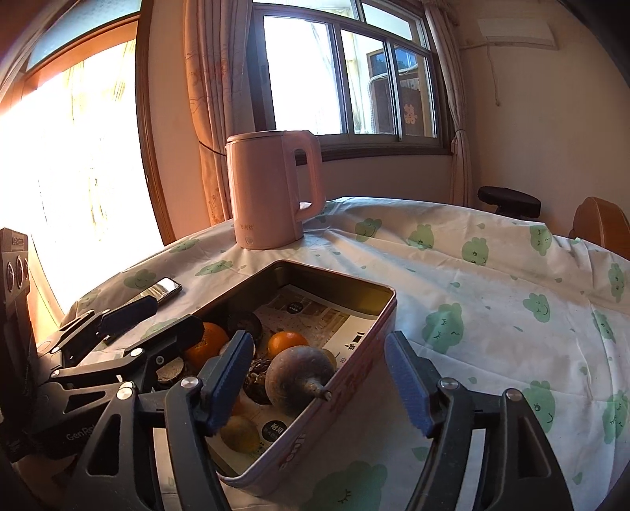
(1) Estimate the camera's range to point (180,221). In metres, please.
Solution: 0.959 m.
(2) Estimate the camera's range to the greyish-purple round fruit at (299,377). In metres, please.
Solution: 0.130 m.
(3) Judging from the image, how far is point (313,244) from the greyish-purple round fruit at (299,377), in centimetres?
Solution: 31.3 cm.
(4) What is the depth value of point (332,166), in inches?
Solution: 50.3 in.
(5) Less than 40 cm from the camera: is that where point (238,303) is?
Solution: Yes.
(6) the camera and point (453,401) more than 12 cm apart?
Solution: No.
